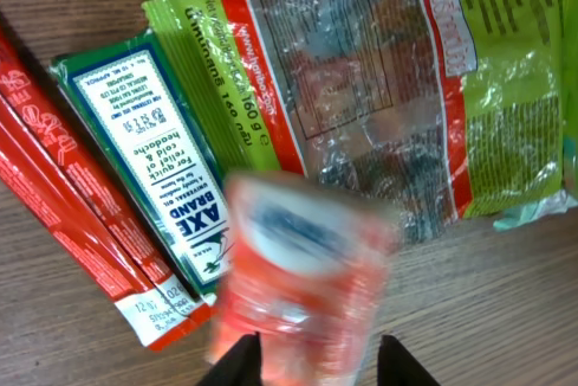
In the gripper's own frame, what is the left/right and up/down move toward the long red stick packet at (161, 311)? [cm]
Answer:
Left: 6.7 cm / down: 3.4 cm.
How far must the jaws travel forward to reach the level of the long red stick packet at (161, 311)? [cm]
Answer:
5.7 cm.
